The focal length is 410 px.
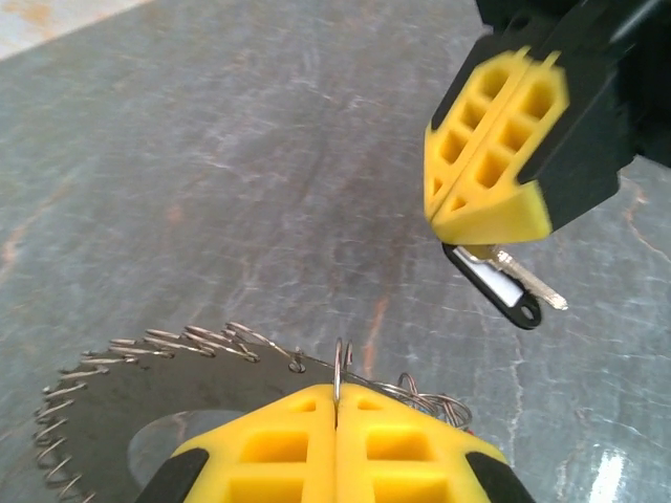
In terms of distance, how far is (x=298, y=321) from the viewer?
0.253 meters

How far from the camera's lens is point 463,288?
26.8cm

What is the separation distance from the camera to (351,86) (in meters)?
0.421

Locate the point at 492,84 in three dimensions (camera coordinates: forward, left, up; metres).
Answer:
(0.144, -0.057, 0.059)

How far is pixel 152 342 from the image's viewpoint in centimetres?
10.2

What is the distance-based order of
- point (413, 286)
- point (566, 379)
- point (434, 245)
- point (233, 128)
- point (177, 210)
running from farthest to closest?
point (233, 128) > point (177, 210) > point (434, 245) > point (413, 286) > point (566, 379)

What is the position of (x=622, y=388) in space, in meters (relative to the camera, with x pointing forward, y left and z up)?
(0.227, -0.162, -0.075)

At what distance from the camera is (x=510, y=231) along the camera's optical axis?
14.3 centimetres

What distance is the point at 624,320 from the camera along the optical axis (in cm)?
25.3

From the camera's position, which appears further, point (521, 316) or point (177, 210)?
point (177, 210)

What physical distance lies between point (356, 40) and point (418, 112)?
0.158 m

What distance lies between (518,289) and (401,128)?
25.6 centimetres

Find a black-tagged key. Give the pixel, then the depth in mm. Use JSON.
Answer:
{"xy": [503, 290], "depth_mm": 153}

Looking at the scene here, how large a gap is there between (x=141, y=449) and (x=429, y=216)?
182 millimetres

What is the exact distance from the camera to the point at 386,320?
253 mm

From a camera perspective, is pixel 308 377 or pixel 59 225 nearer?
pixel 308 377

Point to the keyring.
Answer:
[157, 352]

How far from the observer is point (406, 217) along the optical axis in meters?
0.307

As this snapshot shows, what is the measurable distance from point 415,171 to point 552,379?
18.5 cm
